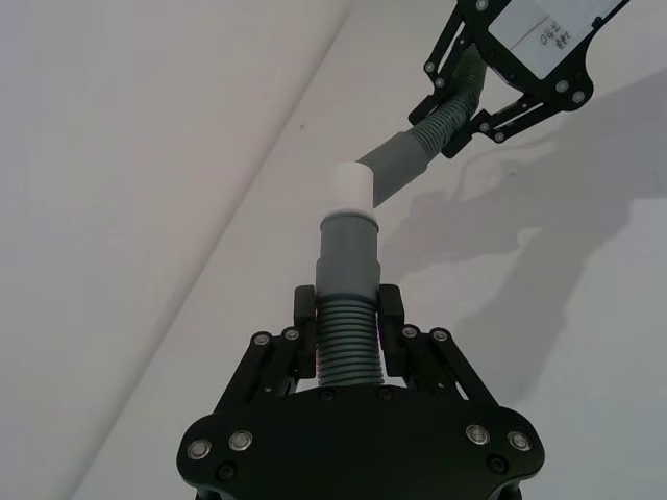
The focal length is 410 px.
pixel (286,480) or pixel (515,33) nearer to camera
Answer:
pixel (286,480)
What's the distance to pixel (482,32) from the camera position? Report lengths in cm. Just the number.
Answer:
20.0
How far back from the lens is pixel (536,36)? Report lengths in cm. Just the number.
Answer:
19.3
